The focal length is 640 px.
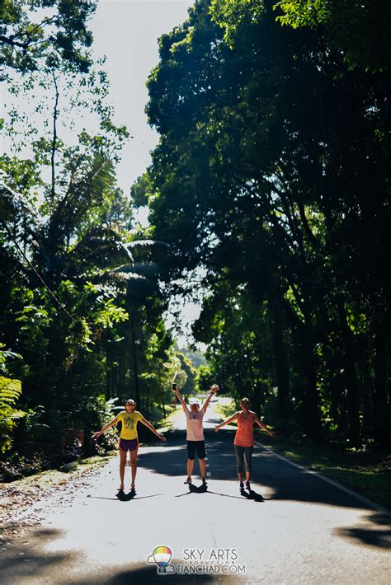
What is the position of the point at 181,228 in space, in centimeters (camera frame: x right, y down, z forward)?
(-63, -278, 2792)

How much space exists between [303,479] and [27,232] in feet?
49.5

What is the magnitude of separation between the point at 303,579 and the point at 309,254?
62.9 ft

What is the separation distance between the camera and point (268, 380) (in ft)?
210

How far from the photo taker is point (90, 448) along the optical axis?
73.0 feet

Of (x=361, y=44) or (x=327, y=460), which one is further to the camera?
(x=327, y=460)

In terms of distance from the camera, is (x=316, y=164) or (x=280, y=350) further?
(x=280, y=350)

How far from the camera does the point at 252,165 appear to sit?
25.0 meters

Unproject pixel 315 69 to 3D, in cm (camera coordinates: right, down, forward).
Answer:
(329, -611, 1758)

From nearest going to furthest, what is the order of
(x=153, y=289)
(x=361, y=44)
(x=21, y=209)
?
(x=361, y=44), (x=21, y=209), (x=153, y=289)

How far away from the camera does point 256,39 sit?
18562 mm

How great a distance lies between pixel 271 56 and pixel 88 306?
10.8 m

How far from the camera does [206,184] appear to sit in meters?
26.0

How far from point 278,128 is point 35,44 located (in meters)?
7.65

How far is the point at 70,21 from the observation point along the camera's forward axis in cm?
1889

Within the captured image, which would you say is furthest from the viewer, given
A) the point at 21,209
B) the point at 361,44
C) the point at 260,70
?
the point at 21,209

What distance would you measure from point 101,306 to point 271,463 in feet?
32.0

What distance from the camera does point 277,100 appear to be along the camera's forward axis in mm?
18359

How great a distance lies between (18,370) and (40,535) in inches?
459

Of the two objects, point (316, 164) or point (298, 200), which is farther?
point (298, 200)

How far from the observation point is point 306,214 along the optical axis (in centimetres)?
3194

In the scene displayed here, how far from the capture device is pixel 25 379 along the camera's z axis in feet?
64.8

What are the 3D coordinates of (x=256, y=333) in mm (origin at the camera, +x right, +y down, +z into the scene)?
(4471, 3011, 47312)
